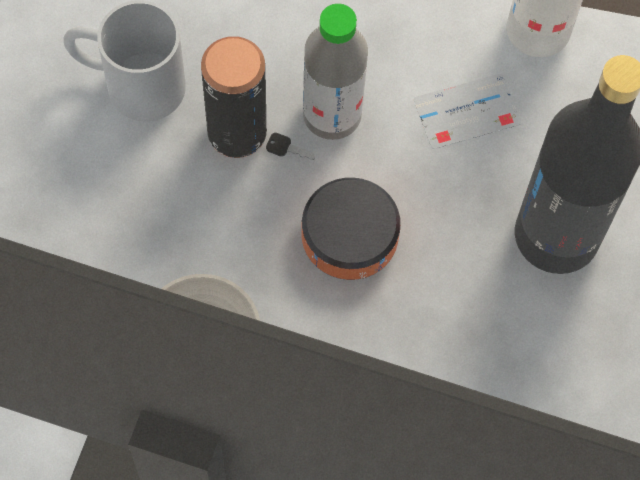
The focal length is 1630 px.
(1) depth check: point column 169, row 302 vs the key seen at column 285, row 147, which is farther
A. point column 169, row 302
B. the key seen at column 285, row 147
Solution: B. the key seen at column 285, row 147
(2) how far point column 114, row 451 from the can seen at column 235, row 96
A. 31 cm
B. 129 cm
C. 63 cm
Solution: A. 31 cm
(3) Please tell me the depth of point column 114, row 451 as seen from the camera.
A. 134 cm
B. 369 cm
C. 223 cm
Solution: A. 134 cm
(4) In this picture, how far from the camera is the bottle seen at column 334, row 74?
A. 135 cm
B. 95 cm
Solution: A. 135 cm
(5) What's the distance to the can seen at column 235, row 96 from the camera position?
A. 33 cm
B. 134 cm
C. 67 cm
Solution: B. 134 cm
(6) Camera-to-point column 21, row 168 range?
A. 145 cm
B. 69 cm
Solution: A. 145 cm
